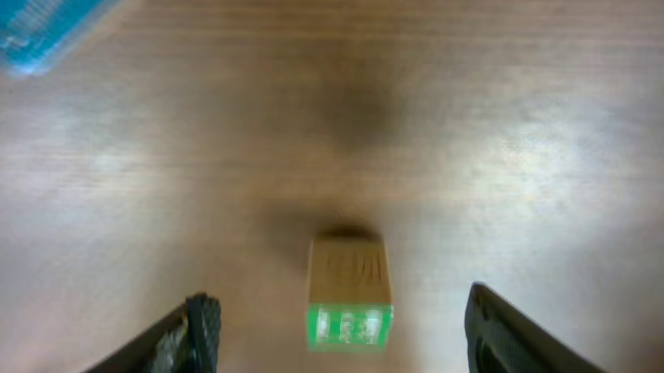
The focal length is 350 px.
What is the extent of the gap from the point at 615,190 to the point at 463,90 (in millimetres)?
72

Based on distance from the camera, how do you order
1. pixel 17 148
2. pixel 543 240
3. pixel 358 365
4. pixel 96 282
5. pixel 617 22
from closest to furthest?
pixel 617 22 < pixel 17 148 < pixel 543 240 < pixel 96 282 < pixel 358 365

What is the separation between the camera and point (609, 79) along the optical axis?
0.10 m

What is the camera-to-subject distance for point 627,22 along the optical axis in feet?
0.28

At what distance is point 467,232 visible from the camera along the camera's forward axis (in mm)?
136

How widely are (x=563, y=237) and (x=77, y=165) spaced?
0.599 feet

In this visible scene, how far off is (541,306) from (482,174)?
97 millimetres

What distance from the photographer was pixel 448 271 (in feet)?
0.50

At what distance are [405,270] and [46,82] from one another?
143 mm

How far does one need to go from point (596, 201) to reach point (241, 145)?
127mm

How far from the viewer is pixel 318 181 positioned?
0.12 metres

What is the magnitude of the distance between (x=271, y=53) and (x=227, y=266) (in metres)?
0.10

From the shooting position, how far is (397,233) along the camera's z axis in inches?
5.40

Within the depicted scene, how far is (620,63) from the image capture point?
3.65 inches

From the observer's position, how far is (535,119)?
0.10 m

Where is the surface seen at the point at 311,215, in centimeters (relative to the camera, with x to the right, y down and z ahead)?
(-0.8, 1.1, 13.2)

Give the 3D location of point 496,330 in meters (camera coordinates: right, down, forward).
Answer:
(0.039, 0.034, 0.082)

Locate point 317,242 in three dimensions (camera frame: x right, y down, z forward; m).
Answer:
(-0.006, 0.022, 0.134)

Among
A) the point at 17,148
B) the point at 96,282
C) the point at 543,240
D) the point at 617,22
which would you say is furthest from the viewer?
the point at 96,282

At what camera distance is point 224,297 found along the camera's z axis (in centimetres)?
16.9

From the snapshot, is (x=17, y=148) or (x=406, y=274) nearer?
(x=17, y=148)

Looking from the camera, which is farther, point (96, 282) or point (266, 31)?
point (96, 282)
